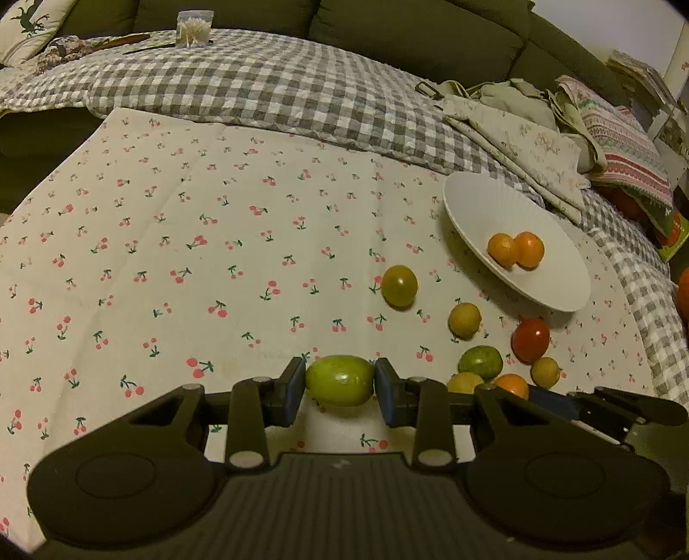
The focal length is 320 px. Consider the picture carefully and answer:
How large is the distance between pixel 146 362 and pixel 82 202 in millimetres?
194

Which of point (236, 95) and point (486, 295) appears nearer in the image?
point (486, 295)

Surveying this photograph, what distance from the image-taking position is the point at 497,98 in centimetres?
57.5

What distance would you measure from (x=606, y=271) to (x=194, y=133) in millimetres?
610

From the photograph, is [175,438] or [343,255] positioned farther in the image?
[343,255]

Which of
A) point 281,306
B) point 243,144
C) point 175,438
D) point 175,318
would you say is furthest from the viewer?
point 243,144

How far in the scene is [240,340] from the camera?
200mm

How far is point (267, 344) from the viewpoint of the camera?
0.203 metres

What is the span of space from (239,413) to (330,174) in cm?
30.7

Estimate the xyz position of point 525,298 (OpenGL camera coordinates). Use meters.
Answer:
(0.197, -0.010, -0.302)

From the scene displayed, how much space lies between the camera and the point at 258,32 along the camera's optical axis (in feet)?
1.973

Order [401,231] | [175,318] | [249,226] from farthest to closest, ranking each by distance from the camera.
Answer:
[401,231] → [249,226] → [175,318]

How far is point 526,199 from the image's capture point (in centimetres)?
37.5

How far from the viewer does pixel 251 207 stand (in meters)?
0.281

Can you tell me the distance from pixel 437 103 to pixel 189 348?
53.4 centimetres

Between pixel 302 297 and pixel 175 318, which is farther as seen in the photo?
pixel 302 297

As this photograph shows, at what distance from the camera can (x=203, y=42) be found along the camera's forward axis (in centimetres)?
43.1

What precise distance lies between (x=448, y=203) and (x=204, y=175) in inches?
9.84

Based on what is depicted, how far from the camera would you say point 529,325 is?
24.2 centimetres

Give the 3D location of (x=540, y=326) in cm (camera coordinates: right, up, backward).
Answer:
(17.2, -3.2, -23.7)

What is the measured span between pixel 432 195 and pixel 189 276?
0.289 meters

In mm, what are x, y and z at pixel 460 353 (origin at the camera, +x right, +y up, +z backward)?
(96, -51, -239)

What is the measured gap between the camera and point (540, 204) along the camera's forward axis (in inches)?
16.39
